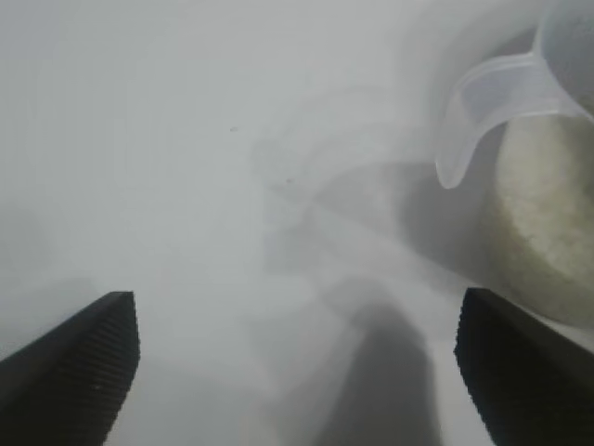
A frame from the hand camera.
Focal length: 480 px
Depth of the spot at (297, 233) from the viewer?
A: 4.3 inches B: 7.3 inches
B
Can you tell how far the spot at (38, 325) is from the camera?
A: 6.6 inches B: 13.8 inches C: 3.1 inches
A
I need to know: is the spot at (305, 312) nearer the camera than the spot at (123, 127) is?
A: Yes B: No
A
